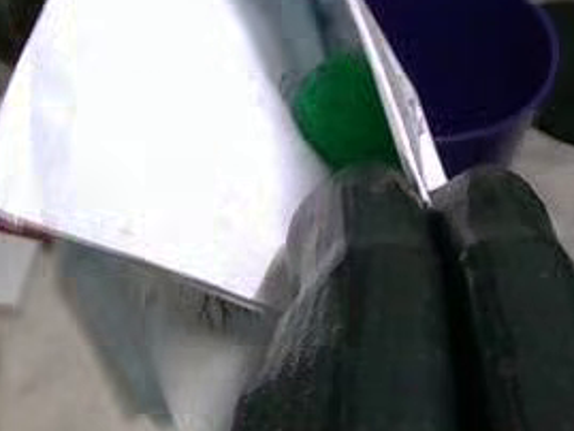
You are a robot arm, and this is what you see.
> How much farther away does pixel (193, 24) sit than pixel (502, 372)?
5.7 cm
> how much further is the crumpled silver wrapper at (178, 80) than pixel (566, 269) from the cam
4.5 cm
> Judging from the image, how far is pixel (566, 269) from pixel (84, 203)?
5.9 cm
